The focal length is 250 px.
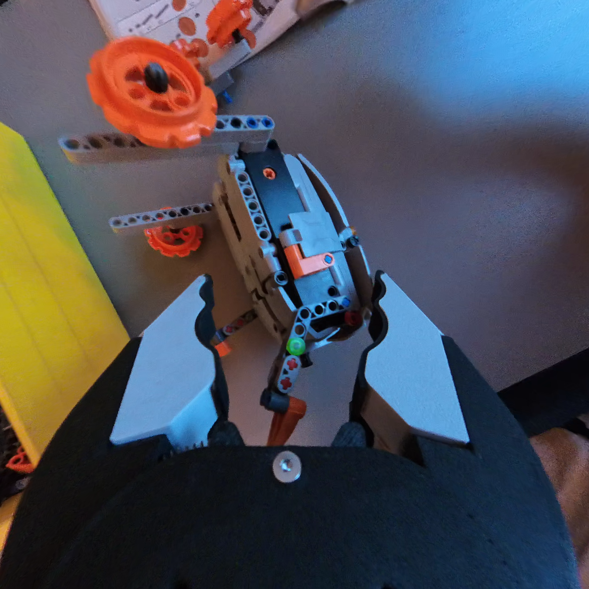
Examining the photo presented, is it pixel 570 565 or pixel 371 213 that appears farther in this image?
pixel 371 213

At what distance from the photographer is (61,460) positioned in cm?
5.5

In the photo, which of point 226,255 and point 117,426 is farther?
point 226,255

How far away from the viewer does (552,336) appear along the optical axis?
19.1 cm

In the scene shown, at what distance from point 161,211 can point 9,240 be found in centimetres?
8.5

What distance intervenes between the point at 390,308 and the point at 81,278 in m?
0.219

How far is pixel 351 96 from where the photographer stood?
195mm

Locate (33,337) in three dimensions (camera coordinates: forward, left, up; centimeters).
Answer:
(13.0, 13.8, -2.3)

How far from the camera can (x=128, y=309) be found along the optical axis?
0.208m

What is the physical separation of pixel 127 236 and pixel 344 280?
0.187m

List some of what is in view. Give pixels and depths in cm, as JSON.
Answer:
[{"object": "small orange wheel", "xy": [174, 240], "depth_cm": 18.8}, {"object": "brick-built model", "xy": [277, 204], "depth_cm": 12.8}, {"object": "grey table", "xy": [430, 191], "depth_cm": 19.4}, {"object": "large orange wheel", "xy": [149, 92], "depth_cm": 8.1}]

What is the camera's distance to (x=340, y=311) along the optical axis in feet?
0.421

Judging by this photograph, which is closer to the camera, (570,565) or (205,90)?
(570,565)

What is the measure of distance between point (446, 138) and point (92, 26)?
0.983 ft

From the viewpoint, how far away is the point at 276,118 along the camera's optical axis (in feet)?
0.650

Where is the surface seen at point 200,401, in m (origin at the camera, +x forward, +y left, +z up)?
(0.067, 0.026, -0.029)

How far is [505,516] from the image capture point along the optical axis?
4.6 cm

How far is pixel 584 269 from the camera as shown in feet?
0.620
